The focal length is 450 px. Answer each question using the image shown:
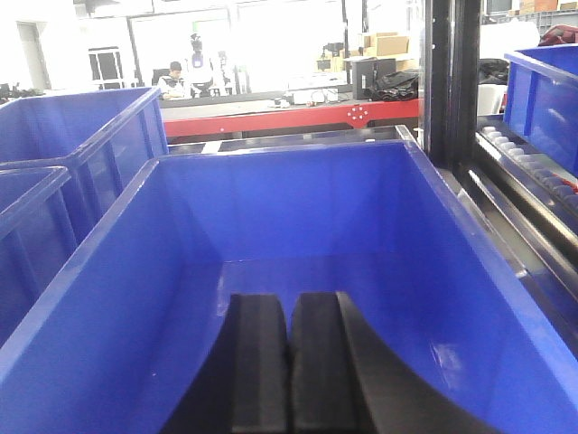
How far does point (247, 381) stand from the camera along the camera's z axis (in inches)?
3.13

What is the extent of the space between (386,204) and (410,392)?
55.1cm

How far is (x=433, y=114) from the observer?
893 millimetres

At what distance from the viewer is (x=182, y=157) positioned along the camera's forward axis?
589 mm

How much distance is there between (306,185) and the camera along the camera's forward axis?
1.978ft

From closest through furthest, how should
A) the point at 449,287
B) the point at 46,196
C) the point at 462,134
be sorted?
the point at 449,287, the point at 46,196, the point at 462,134

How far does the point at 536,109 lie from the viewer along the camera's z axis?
0.908 m

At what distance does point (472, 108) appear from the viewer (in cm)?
89.0

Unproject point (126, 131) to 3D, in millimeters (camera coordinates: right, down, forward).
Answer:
(-295, -131, 827)

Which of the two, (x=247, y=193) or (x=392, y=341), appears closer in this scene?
(x=392, y=341)

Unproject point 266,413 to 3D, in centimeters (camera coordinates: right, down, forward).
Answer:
(-0.3, 3.3, 7.2)

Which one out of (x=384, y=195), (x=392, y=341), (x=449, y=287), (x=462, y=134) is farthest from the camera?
(x=462, y=134)

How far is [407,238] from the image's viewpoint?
1.860 ft

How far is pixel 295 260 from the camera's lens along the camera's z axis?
0.638m

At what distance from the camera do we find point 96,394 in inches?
14.86

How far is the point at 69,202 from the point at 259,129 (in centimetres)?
117.1

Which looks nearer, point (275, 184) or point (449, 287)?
point (449, 287)

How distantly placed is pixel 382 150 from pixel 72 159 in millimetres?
422

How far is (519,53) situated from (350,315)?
40.43 inches

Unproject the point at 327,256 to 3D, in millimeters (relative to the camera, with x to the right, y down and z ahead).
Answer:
(56, 76, 641)

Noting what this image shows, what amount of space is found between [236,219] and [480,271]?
35.4 centimetres

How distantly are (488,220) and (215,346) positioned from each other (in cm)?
74.4
